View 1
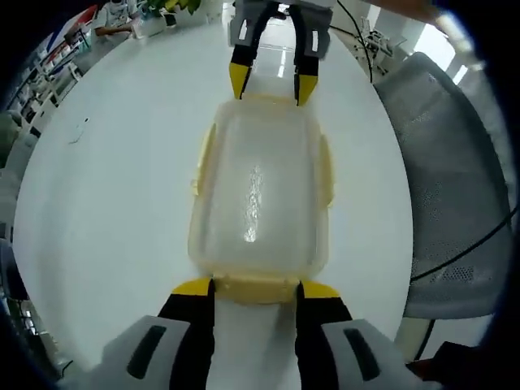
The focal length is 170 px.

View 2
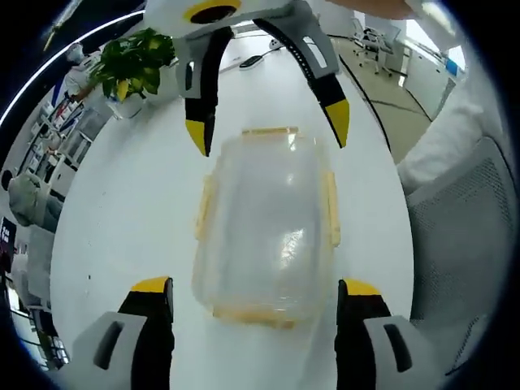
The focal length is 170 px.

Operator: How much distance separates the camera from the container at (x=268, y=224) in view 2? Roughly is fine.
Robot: 205 millimeters
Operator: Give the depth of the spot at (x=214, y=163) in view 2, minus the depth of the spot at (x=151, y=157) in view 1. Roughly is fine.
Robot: 100 millimeters
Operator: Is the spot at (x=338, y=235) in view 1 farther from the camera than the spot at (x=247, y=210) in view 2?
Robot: no
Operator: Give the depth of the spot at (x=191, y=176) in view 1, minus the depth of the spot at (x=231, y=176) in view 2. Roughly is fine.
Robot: -86 millimeters
